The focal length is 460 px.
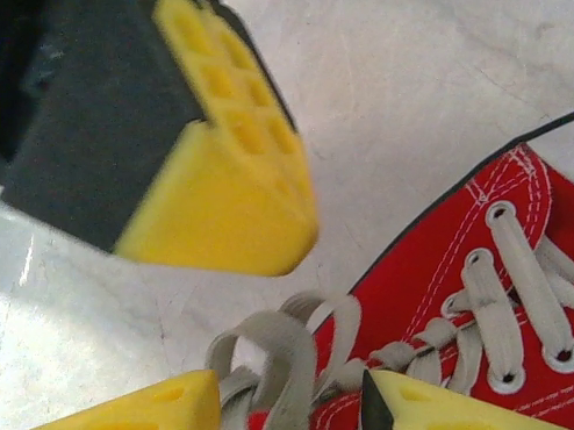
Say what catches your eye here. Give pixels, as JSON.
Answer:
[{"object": "whitish-grey laces", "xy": [278, 366]}]

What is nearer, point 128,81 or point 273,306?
point 128,81

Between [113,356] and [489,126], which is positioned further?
[113,356]

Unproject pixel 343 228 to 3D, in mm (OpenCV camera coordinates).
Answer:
(26, 6, 208)

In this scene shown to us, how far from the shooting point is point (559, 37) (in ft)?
0.635

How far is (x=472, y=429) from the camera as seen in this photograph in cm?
7.0

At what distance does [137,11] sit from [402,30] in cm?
18.2

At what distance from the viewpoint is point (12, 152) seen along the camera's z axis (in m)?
0.111

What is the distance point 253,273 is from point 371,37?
18.1 cm

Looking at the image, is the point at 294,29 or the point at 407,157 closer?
the point at 407,157

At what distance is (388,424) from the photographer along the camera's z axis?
0.072m

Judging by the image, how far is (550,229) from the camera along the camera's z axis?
0.446 ft

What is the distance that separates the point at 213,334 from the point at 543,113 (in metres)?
0.174

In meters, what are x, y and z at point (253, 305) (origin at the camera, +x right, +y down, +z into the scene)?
(-0.016, 0.042, 0.215)

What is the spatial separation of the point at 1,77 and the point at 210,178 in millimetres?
57

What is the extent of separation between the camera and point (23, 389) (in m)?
0.264

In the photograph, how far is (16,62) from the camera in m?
0.100

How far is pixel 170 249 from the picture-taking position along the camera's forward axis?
0.302ft
